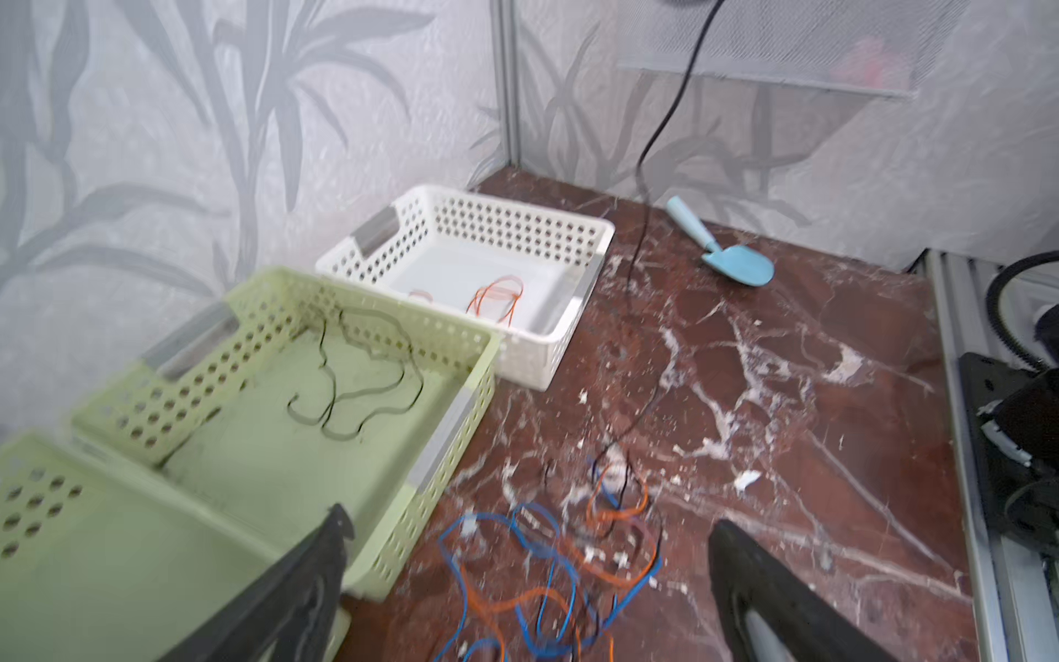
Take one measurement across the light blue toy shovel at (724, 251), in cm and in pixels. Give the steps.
True span ≈ 18.1 cm
Opposite edges: (670, 214), (768, 282)
Apparent span = √((768 - 670)² + (282 - 214)²) = 119 px
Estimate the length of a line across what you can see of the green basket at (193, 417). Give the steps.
True span ≈ 22.8 cm
Opposite edges: (219, 527), (346, 285)
Apparent span = √((346 - 219)² + (527 - 285)²) = 273 px
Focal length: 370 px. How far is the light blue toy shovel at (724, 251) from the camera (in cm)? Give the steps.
Distance from the camera = focal length · true span / apparent span = 370 · 18.1 / 119 = 56.3 cm
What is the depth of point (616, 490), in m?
0.32
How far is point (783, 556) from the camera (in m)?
0.29
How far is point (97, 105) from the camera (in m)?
0.33
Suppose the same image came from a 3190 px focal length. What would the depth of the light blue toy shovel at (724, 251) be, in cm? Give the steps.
Distance from the camera = focal length · true span / apparent span = 3190 · 18.1 / 119 = 485.2 cm
